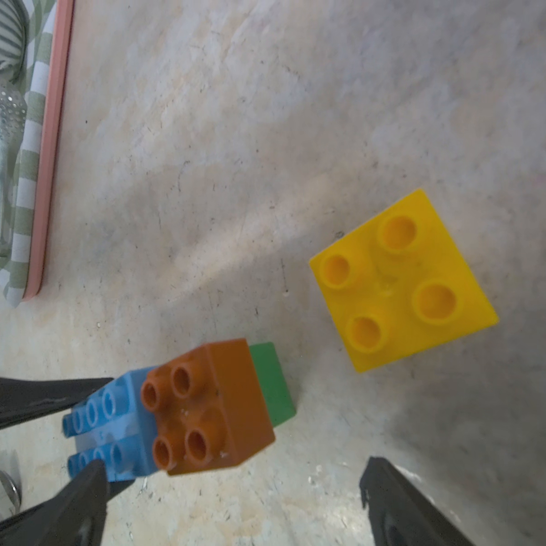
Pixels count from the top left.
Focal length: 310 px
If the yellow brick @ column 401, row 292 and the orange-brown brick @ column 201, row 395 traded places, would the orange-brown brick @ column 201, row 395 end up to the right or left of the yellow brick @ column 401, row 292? right
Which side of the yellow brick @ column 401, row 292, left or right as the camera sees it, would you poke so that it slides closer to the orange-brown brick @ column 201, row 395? right
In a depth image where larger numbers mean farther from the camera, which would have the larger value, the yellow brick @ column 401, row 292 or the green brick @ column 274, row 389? the green brick
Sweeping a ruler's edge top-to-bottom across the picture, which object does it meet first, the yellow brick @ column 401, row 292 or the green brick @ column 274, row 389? the yellow brick
